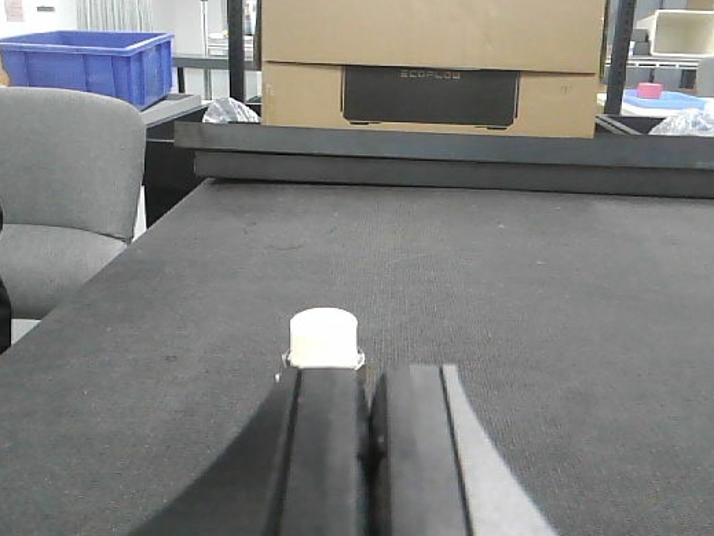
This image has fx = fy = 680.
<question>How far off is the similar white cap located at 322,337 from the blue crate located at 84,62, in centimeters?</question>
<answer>144.8</answer>
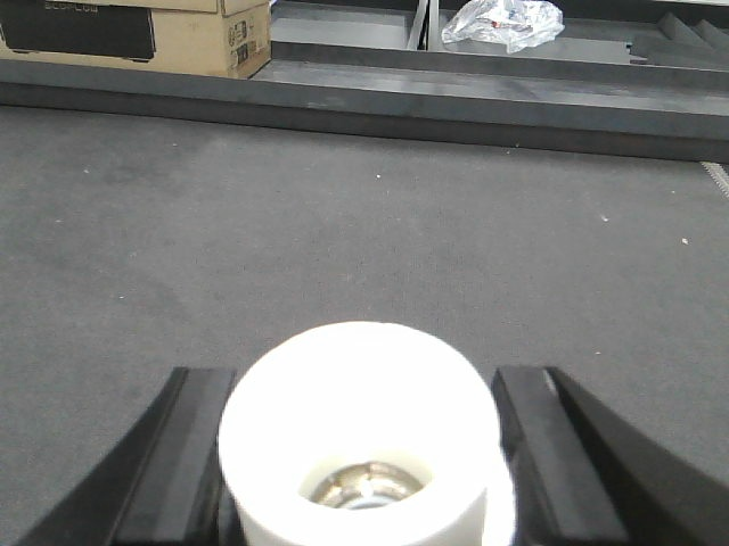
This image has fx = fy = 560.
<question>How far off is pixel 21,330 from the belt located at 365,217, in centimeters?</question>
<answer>40.4</answer>
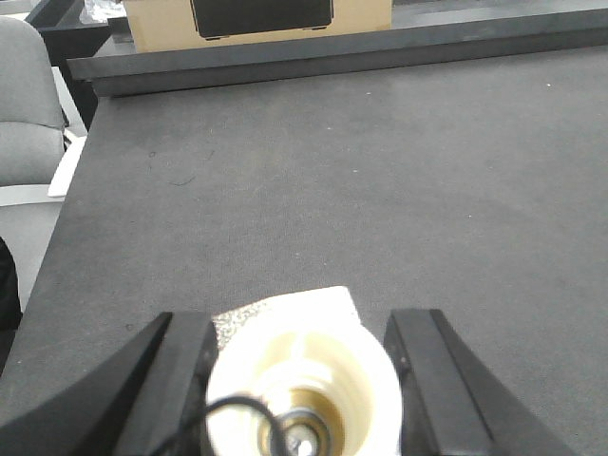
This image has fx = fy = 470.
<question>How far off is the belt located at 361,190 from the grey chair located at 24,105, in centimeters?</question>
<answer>75.5</answer>
